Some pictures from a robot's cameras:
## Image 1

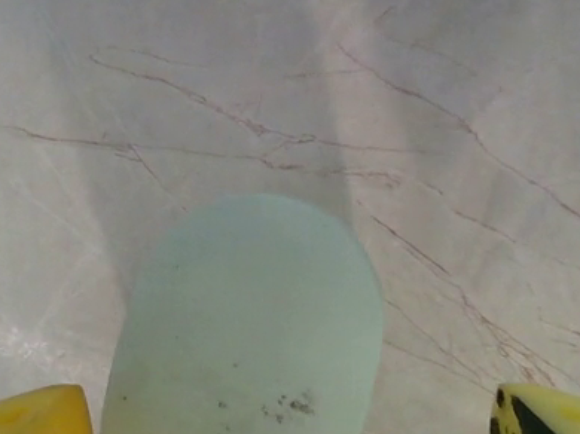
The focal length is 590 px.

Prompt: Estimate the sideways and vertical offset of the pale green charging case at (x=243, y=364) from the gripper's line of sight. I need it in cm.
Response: left by 0.7 centimetres / up by 1.1 centimetres

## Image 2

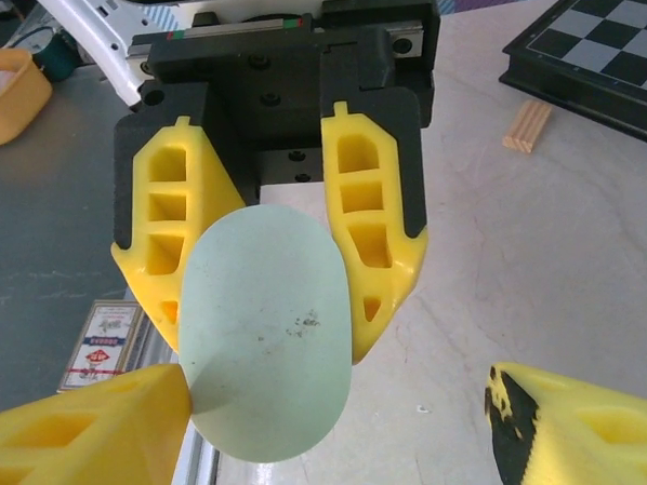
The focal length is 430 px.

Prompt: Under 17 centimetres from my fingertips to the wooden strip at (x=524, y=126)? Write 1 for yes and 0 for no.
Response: 0

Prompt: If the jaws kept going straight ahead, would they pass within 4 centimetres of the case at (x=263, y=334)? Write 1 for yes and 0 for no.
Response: 1

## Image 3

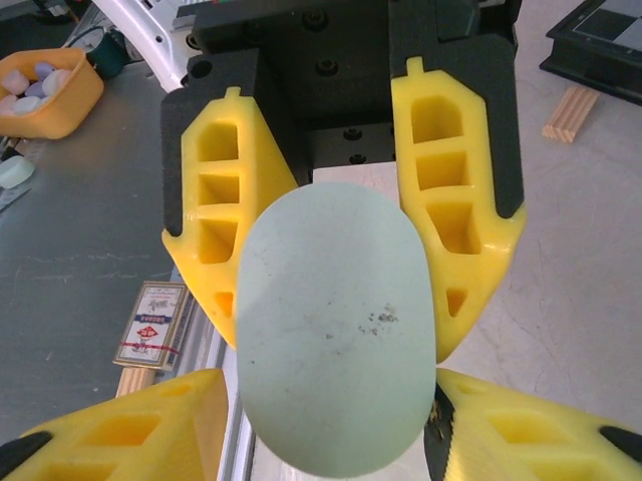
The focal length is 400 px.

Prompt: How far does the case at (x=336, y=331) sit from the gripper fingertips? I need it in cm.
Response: 2.5 centimetres

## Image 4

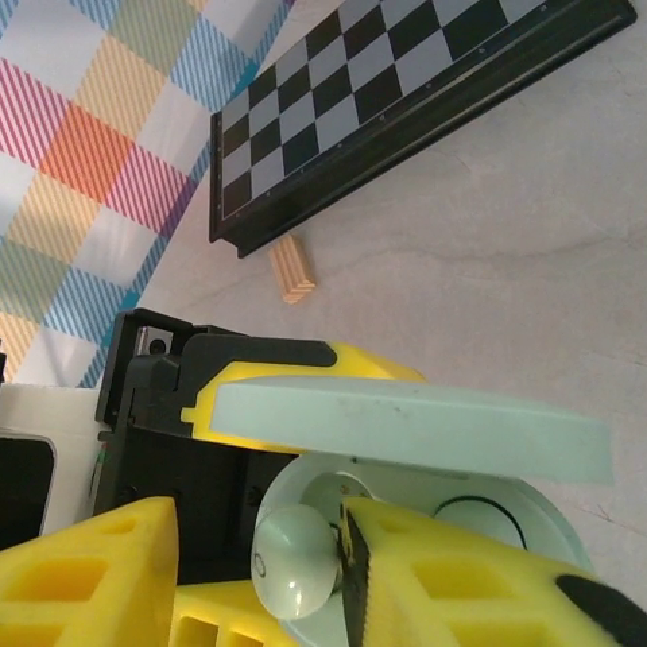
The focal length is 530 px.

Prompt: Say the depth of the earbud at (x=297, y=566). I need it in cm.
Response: 8.9 centimetres

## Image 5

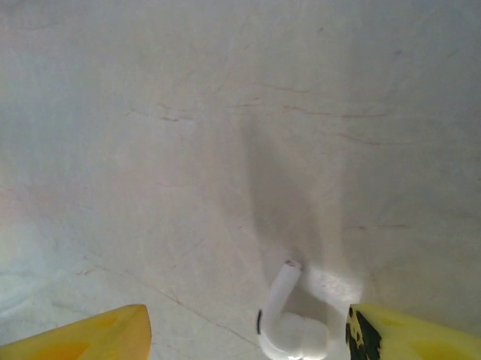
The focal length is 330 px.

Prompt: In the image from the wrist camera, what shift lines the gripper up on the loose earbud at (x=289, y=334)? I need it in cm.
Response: right by 1.3 centimetres / down by 0.9 centimetres

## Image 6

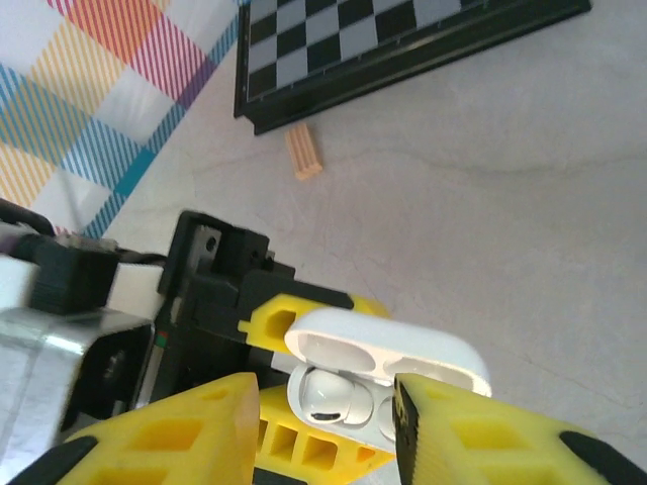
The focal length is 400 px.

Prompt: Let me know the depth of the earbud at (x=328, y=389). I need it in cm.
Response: 12.2 centimetres

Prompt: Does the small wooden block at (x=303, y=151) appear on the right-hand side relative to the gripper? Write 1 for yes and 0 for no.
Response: 0

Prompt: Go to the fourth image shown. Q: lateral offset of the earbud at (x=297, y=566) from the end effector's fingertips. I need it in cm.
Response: right by 0.6 centimetres

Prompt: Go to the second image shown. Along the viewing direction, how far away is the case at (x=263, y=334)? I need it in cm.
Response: 9.4 centimetres

